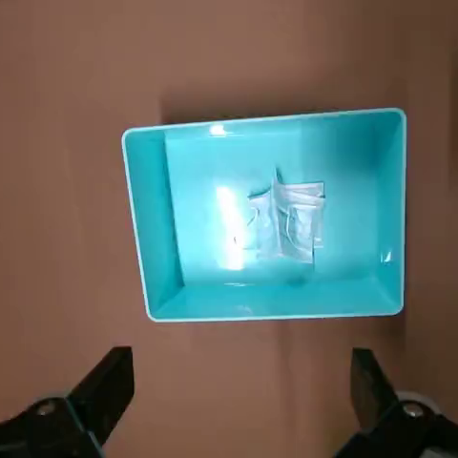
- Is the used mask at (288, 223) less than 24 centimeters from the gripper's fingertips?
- No
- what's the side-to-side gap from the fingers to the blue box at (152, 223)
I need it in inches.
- 5.7 inches to the left
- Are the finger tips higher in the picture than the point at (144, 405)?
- Yes
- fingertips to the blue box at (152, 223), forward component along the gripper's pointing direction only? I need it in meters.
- 0.334 meters
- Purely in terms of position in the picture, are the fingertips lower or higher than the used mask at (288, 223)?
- Lower
